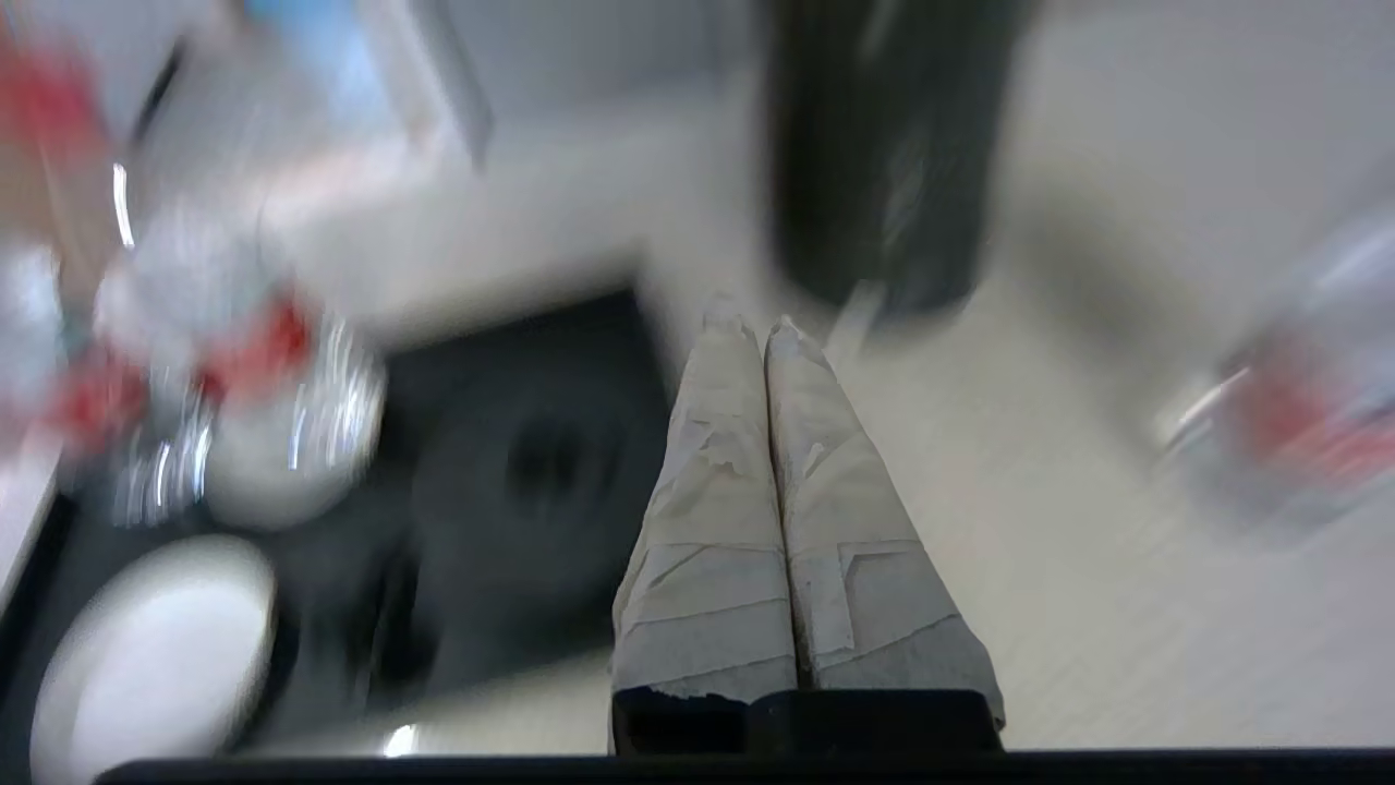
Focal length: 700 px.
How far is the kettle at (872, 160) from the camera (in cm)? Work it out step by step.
Physical span ≈ 9.7 cm
Edge pixels: (773, 160), (992, 160)
Apparent span = 992 - 773 = 219 px
Depth = focal length * physical span / apparent span = 700 * 9.7 / 219 = 31.0 cm
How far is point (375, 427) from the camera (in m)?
0.374
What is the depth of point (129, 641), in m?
0.302
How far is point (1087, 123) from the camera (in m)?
0.483
